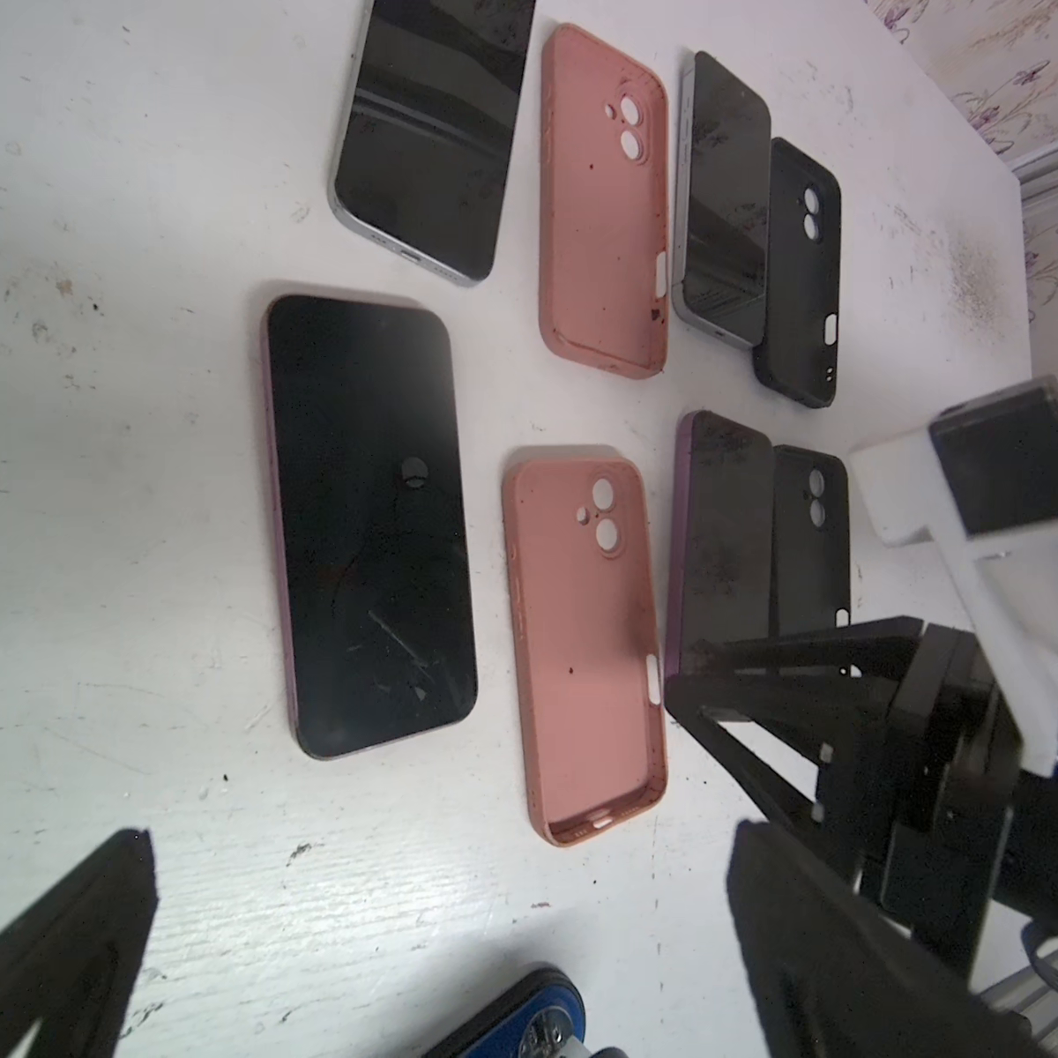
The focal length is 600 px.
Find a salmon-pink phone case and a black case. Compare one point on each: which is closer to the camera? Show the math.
Salmon-pink phone case: pixel (584, 622), depth ≈ 26.7 cm
Black case: pixel (796, 358), depth ≈ 36.7 cm
Depths: 26.7 < 36.7
Closer to the camera: salmon-pink phone case
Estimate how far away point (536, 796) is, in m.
0.242
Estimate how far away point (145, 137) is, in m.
0.189
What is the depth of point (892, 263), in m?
0.458
